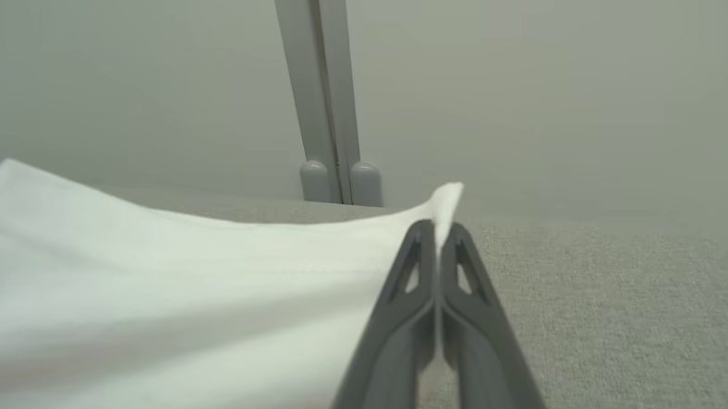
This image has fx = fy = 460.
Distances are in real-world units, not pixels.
Euclidean distance the spot at pixel column 603, row 116 to the spot at pixel column 412, row 129 ... 0.232 m
straight-line distance the spot at pixel column 23, row 66 to the spot at pixel column 340, row 193 ... 0.440 m
depth diff the spot at pixel column 340, row 193 - the spot at pixel column 389, row 66 ... 0.111 m
the spot at pixel column 474, row 44 distance from the spot at pixel column 243, row 148 ... 0.335 m
